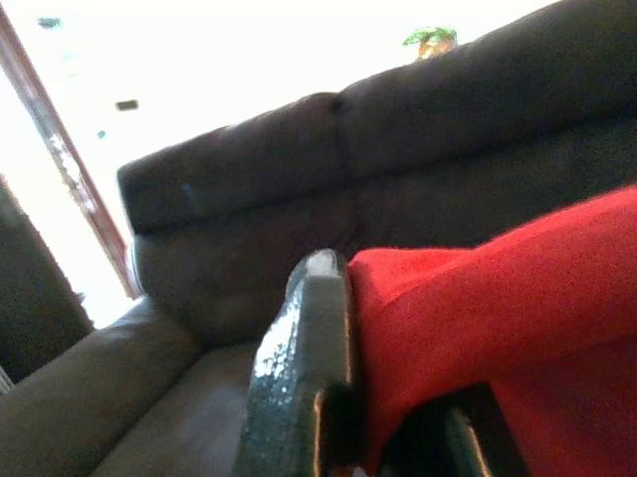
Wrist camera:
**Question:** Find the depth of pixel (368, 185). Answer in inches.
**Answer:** 32.9

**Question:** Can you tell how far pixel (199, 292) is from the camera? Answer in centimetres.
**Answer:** 95.8

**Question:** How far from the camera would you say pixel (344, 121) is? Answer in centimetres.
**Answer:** 82.6

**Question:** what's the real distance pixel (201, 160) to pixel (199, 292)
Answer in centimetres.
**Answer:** 31.3

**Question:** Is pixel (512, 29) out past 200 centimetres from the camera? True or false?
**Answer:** false

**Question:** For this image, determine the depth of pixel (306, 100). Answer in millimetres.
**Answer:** 867

